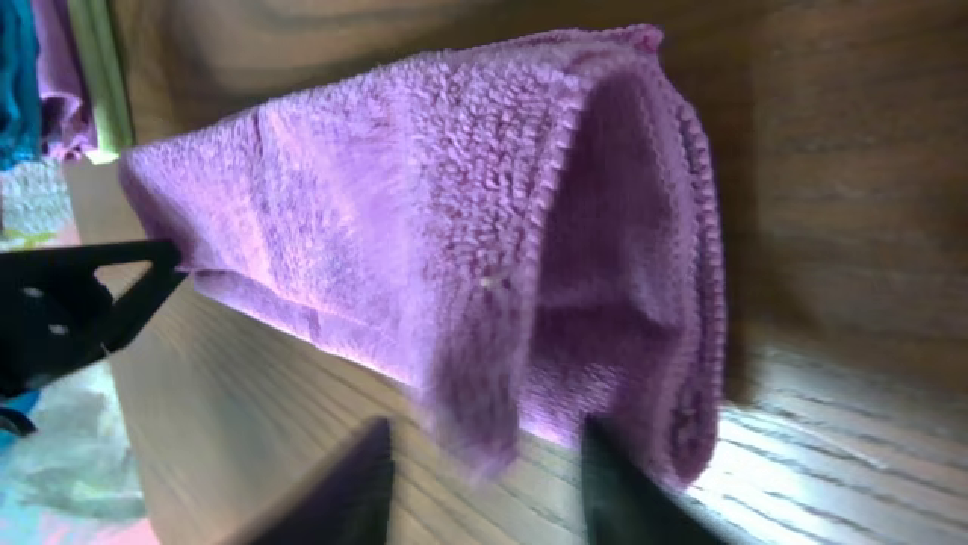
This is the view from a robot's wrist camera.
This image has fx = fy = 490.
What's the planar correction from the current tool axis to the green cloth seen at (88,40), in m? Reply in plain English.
The move is 0.30m to the left and 0.08m up.
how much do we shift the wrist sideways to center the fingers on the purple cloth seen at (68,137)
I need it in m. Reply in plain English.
That's 0.32m to the left.
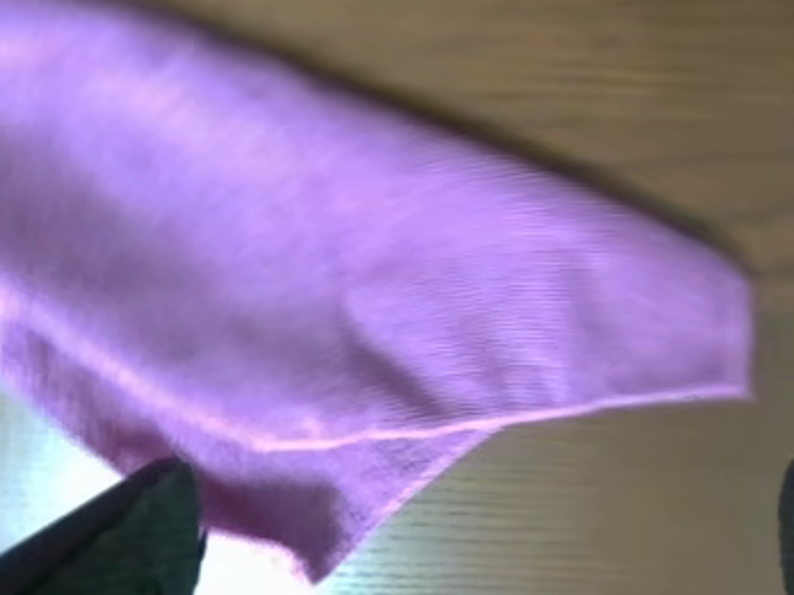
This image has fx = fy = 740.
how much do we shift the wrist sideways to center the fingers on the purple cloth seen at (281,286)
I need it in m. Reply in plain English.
That's 0.08m to the left.
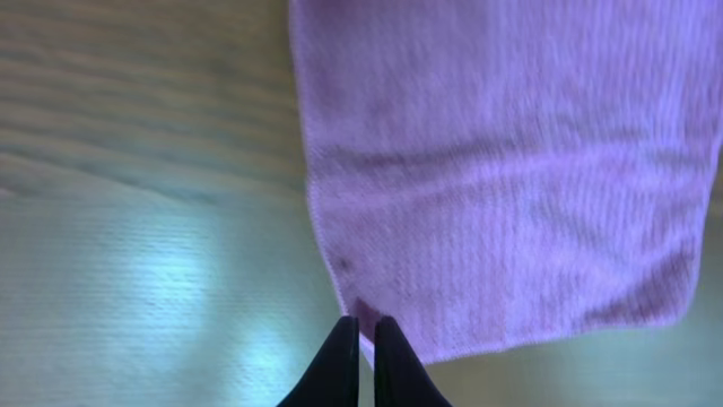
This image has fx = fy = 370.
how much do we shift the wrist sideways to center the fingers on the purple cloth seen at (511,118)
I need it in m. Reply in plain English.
That's 0.09m to the right.
